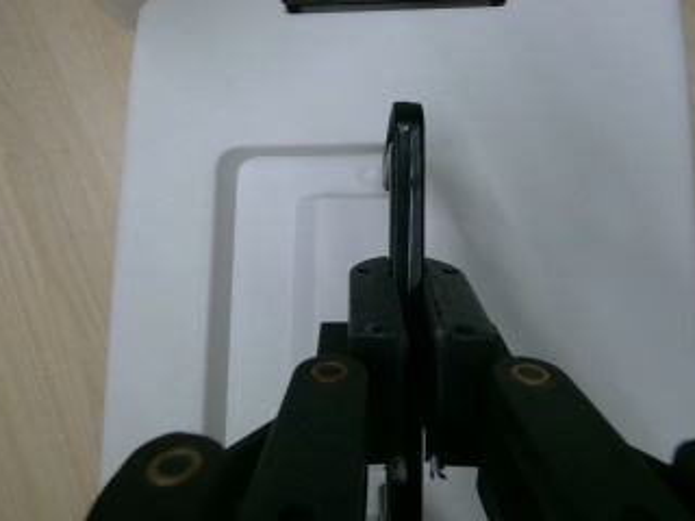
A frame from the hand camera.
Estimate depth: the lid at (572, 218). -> about 120 mm
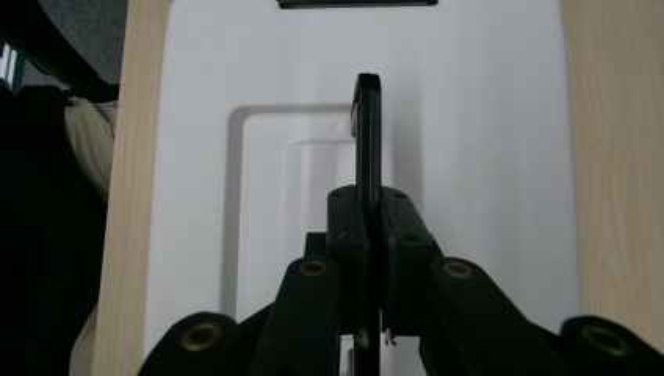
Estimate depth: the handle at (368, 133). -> about 92 mm
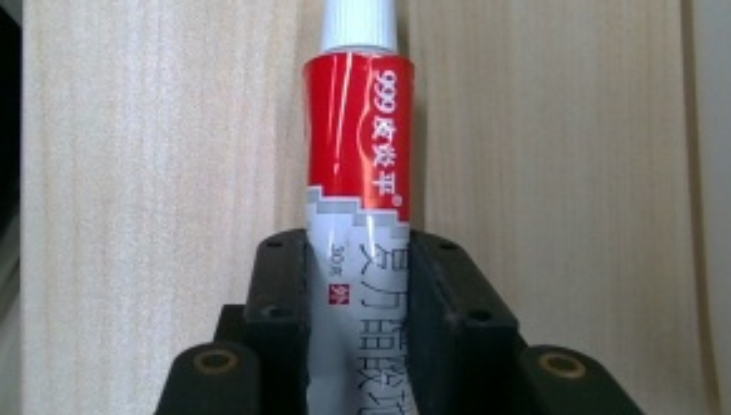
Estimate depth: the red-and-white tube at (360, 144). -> about 81 mm
